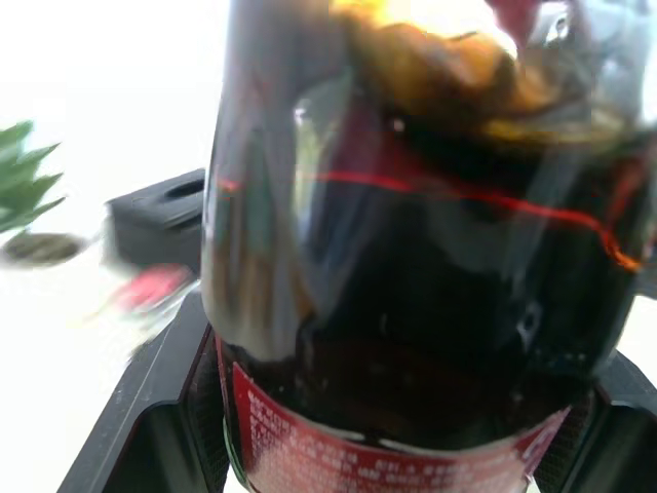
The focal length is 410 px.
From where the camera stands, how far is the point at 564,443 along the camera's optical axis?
64mm

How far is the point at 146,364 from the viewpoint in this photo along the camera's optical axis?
0.062 metres

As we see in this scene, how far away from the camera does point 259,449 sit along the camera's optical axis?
0.204 feet

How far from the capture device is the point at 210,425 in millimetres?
65

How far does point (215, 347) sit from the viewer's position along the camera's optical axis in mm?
67

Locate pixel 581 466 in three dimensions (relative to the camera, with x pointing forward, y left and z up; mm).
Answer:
(63, -39, -34)

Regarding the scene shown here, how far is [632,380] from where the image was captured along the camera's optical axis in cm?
6.0

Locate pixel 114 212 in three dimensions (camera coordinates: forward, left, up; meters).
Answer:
(0.483, 0.254, 0.043)

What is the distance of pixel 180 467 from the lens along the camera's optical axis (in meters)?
0.062

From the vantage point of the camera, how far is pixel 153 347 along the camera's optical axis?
2.56 inches

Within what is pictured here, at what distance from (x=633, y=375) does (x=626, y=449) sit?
0.035ft

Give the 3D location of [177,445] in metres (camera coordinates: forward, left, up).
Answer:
(0.061, 0.023, -0.030)

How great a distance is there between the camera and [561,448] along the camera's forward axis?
65mm
